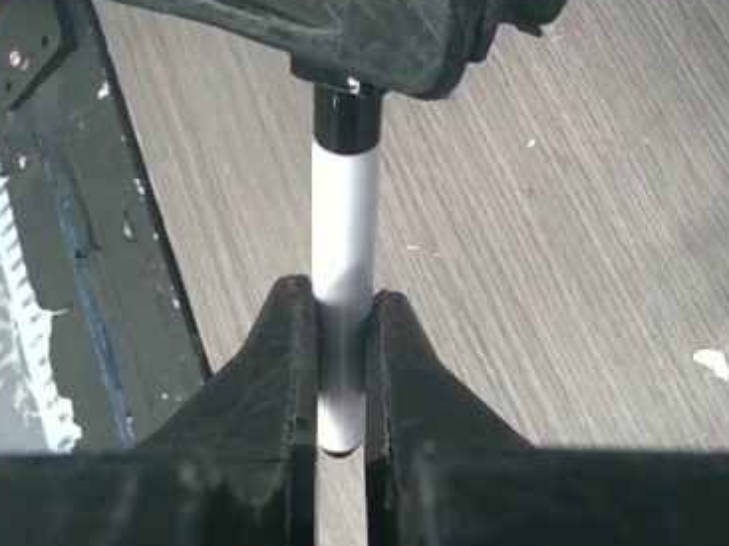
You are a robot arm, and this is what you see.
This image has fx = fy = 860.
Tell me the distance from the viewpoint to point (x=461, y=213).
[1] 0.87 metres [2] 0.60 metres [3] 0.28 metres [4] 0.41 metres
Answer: 3
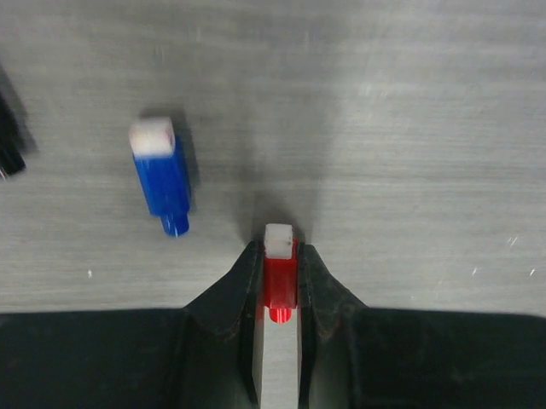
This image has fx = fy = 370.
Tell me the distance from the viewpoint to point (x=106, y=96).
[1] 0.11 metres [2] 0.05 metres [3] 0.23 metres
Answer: 1
